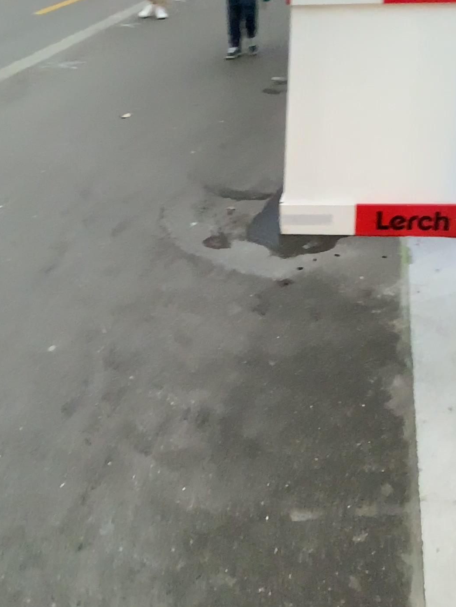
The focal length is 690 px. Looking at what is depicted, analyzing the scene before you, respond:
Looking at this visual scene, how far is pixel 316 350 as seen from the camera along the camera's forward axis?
2.36m

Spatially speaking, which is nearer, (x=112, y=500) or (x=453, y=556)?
(x=453, y=556)

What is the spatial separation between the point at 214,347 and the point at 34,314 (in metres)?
0.75

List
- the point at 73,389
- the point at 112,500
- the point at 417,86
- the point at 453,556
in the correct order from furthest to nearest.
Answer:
the point at 417,86, the point at 73,389, the point at 112,500, the point at 453,556

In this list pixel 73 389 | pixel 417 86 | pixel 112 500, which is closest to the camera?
pixel 112 500

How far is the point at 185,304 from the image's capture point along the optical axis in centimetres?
266

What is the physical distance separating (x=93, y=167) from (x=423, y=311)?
2.28 metres

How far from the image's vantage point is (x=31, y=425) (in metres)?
2.10

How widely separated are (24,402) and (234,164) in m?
2.20

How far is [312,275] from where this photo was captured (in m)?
2.81

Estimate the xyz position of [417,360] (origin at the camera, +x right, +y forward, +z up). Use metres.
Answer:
(0.62, 2.29, -0.19)

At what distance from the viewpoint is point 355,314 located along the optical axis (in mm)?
2535

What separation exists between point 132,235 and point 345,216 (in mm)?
974

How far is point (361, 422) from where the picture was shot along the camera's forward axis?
6.69 feet

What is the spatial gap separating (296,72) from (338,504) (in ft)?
5.79

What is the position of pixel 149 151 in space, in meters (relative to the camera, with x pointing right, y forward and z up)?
(-0.48, 4.23, 0.94)

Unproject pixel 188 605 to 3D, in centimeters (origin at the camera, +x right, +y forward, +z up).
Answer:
(-9, 155, -67)

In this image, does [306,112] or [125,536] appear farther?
[306,112]

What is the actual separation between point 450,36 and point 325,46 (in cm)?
47

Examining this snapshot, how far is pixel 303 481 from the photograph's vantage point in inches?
72.6

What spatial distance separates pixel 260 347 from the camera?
7.85 feet

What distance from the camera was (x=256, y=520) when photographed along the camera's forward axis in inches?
68.5
